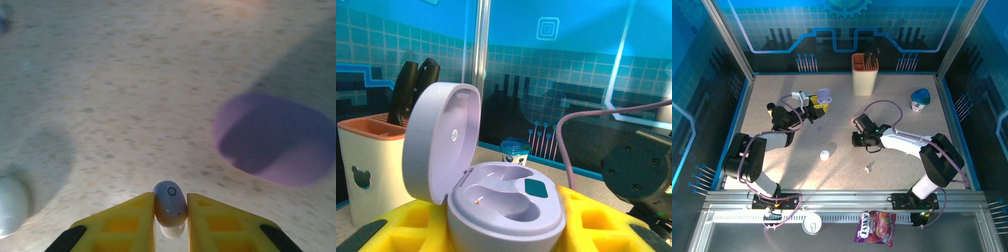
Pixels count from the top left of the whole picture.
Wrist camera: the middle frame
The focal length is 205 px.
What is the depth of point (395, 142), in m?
0.31
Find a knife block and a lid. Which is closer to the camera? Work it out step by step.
Knife block: at (372, 168), depth ≈ 32.5 cm
Lid: at (441, 139), depth ≈ 7.3 cm
Compare the depths: 7.3 < 32.5
Closer to the camera: lid
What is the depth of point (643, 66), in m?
0.63
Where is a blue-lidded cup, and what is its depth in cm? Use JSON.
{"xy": [515, 151], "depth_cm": 57.9}
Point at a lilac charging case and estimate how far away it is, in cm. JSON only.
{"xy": [504, 205], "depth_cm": 6.9}
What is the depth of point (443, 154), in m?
0.08
